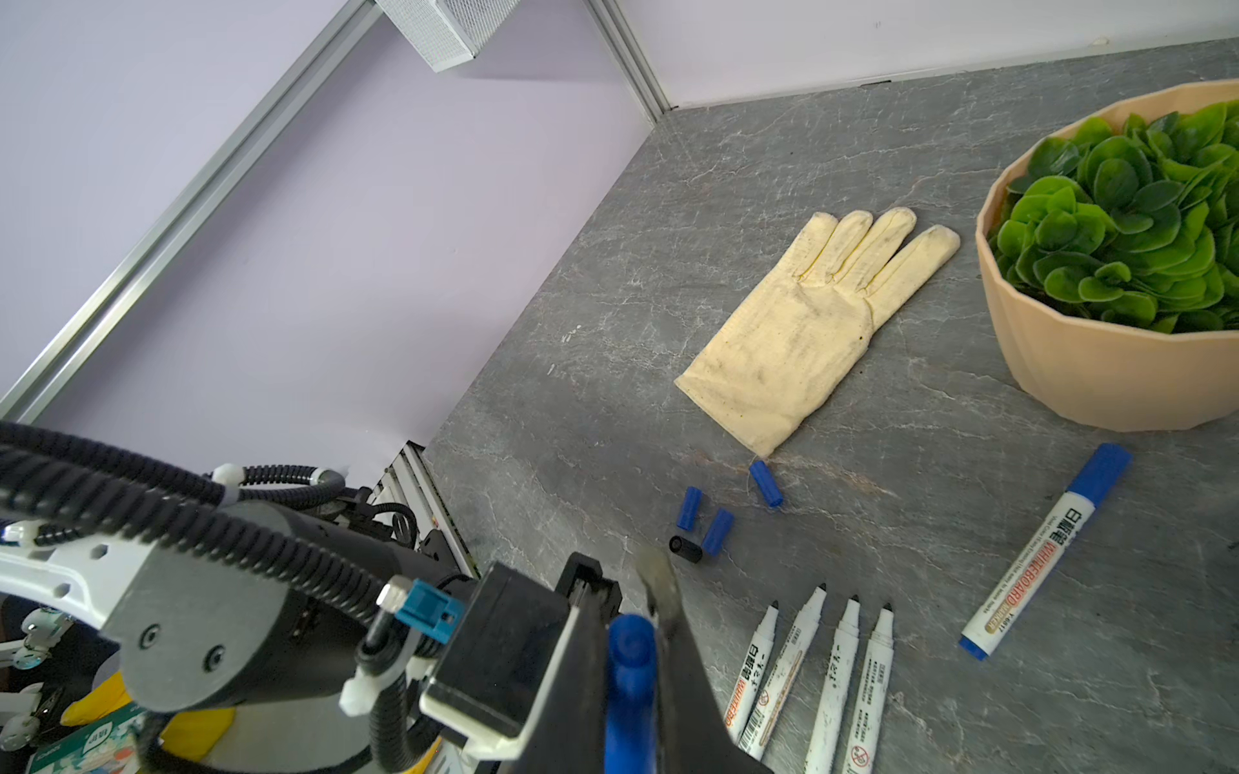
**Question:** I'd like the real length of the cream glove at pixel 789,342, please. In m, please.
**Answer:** 0.245 meters

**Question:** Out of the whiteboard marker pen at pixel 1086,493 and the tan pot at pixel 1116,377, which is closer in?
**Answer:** the tan pot

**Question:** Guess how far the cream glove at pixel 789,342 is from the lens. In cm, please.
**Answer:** 40.0 centimeters

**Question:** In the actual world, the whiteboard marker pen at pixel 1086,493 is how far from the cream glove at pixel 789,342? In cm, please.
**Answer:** 21.0 centimeters

